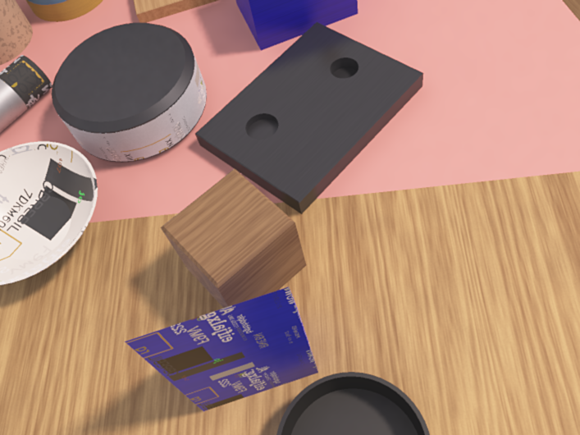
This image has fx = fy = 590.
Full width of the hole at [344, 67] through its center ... 1.7 cm
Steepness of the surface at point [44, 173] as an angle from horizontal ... 38 degrees
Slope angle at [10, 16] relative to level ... 89 degrees
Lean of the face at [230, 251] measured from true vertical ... 90 degrees
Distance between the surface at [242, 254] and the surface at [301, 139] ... 9.4 cm
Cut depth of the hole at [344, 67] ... 0.8 cm
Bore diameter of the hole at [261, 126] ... 1.9 cm
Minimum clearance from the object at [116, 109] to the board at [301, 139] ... 0.9 cm
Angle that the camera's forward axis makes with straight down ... 32 degrees
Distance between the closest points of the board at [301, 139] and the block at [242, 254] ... 1.7 cm
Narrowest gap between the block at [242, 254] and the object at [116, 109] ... 6.8 cm
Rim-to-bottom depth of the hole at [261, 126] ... 0.5 cm
